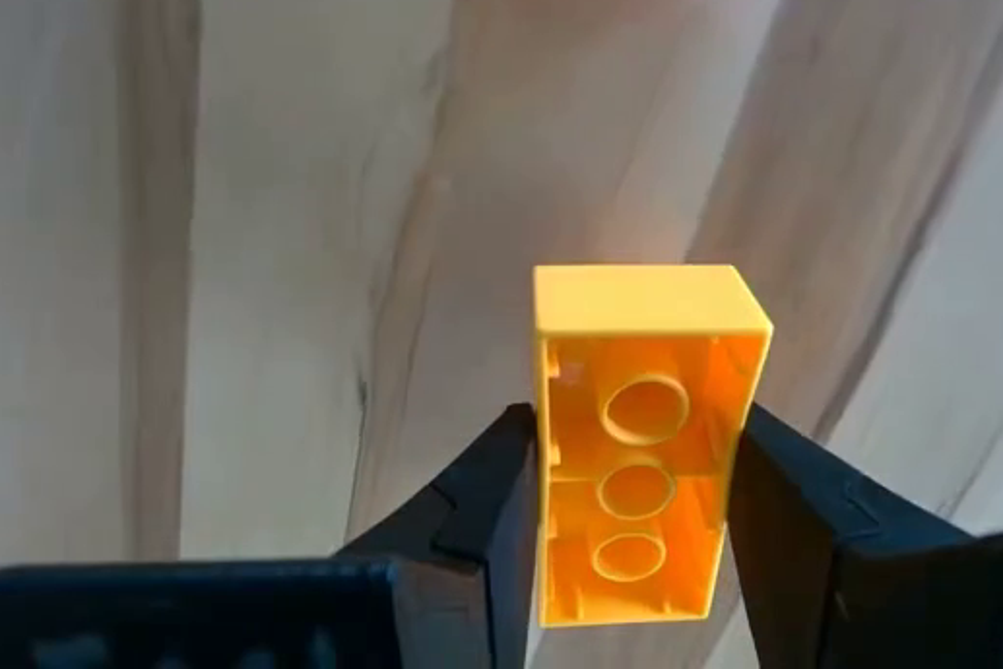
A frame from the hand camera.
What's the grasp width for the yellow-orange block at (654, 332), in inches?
~1.1 inches
